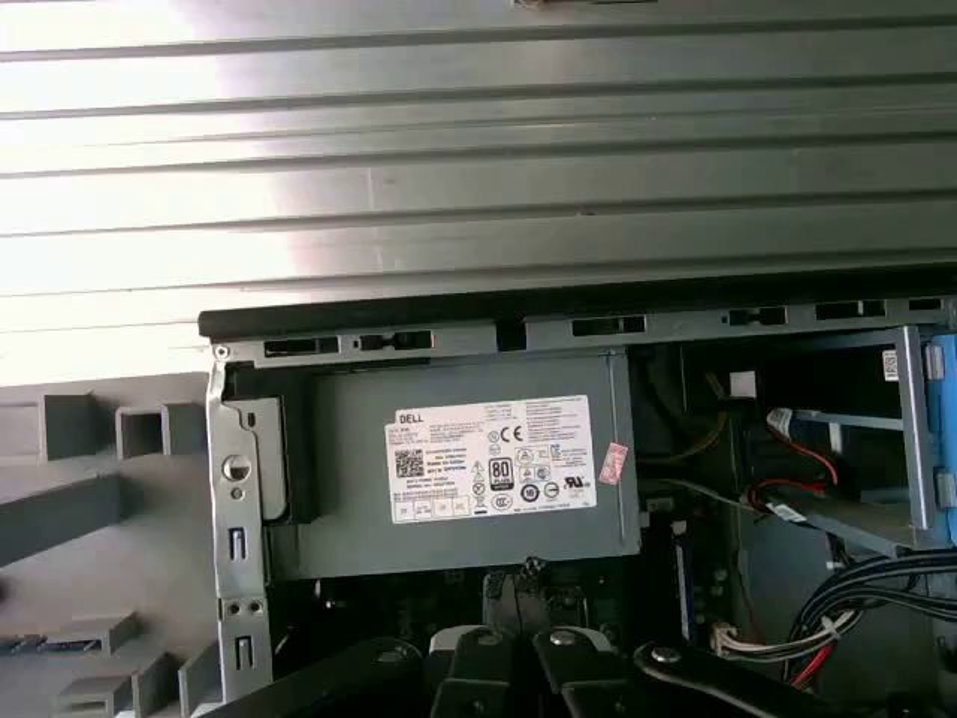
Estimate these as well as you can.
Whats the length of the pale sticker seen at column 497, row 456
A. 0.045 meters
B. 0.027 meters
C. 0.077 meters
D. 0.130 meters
C. 0.077 meters
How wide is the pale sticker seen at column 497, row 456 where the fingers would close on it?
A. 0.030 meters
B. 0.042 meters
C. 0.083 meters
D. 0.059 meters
B. 0.042 meters
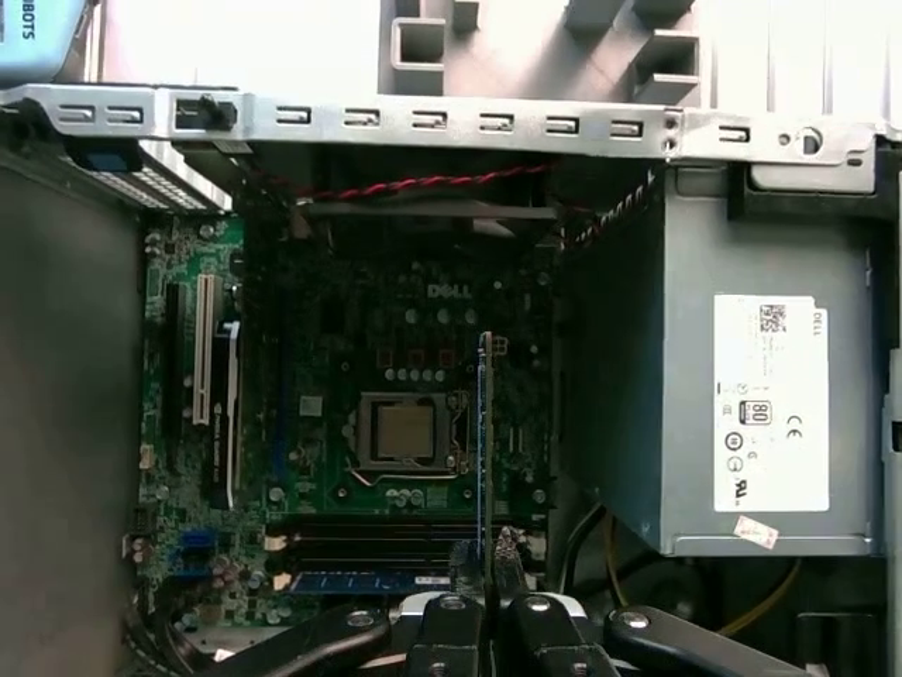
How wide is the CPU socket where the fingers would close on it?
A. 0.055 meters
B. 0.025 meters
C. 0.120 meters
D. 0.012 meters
A. 0.055 meters
